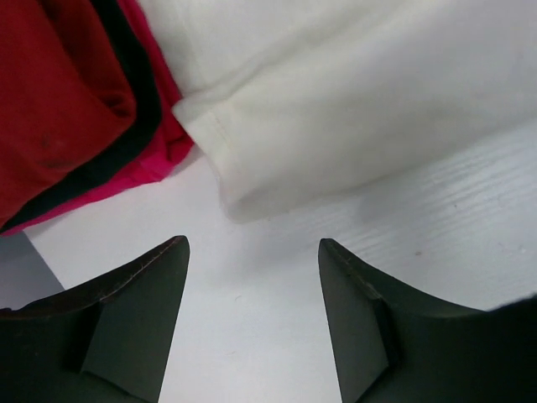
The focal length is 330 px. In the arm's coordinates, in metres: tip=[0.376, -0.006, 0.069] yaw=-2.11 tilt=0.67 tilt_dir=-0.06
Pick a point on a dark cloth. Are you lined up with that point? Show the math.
Dark cloth: pixel (97, 171)
Spot straight below the gripper: (284, 212)
Offset right in the picture ≈ -0.087 m
Offset up in the picture ≈ 0.027 m
Picture right, in the arm's axes = (cos(yaw), sin(yaw)) = (cos(-2.11), sin(-2.11)) = (-0.513, -0.858)
Picture up, in the arm's axes = (-sin(yaw), cos(yaw)) = (0.858, -0.513)
Move = offset right * picture right + offset up * picture up = -0.087 * (-0.513, -0.858) + 0.027 * (0.858, -0.513) = (0.068, 0.061) m
Target = tip + move = (0.376, -0.006) + (0.068, 0.061) = (0.444, 0.055) m
Distance to move = sqrt(0.068^2 + 0.061^2) = 0.091 m
Lined up (within 0.02 m)? 0.091 >= 0.02, so no
